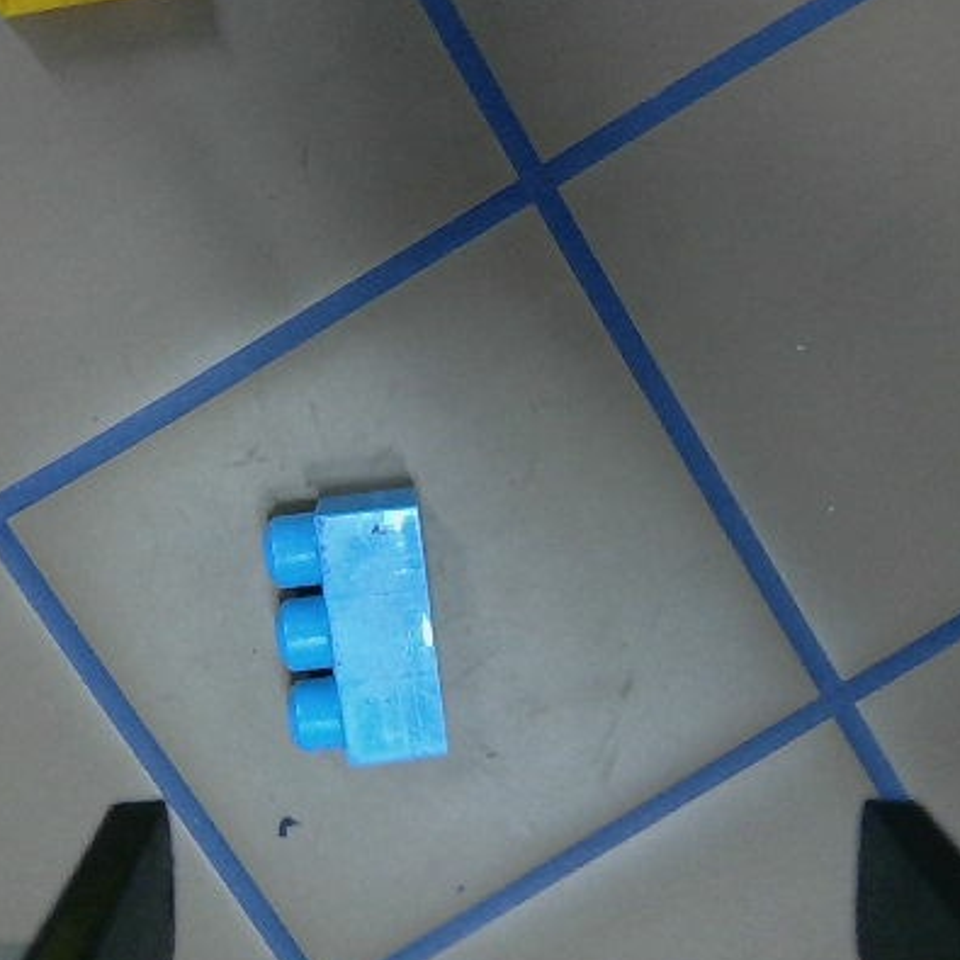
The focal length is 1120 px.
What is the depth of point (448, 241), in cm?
39.9
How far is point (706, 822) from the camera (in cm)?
43.8
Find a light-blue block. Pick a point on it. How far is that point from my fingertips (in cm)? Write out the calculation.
Where the fingertips would meet: at (521, 820), depth ~ 16.0 cm
Light-blue block: at (365, 630), depth ~ 39.0 cm
Ahead = object depth - fingertip depth = 39.0 - 16.0 = 23.0 cm
Right of the fingertips ~ -3.7 cm
Down from the fingertips ~ 1.8 cm
Distance = sqrt(ahead**2 + right**2 + down**2) = sqrt(23.0**2 + (-3.7)**2 + 1.8**2) = 23.4 cm
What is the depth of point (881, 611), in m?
0.432
